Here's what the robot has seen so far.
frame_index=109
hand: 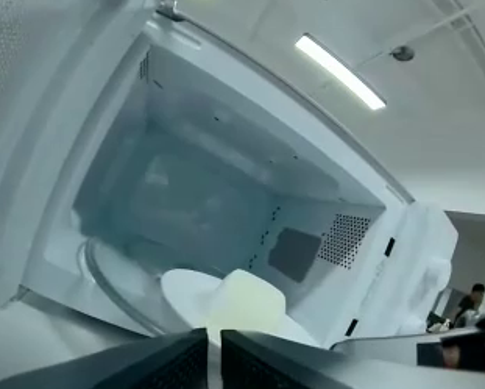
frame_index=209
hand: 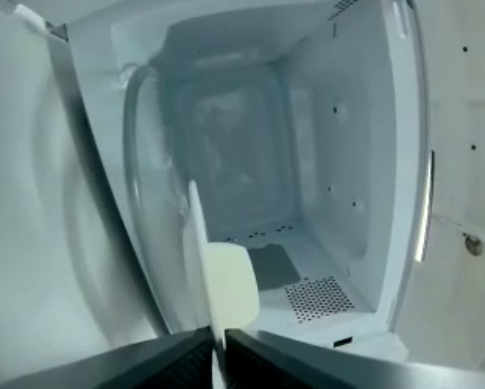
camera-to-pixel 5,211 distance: 7.4 cm
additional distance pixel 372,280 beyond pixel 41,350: 14.4 cm
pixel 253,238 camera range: 40.6 cm
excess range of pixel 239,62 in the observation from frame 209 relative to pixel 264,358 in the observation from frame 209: 26.3 cm
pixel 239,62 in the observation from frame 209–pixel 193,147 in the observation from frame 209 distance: 15.3 cm
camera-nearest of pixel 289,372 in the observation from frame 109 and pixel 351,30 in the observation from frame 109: pixel 289,372 in the observation from frame 109
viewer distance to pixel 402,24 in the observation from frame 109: 217.4 cm
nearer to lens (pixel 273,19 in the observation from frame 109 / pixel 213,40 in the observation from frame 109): pixel 213,40 in the observation from frame 109
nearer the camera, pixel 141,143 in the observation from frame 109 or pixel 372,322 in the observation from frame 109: pixel 372,322 in the observation from frame 109
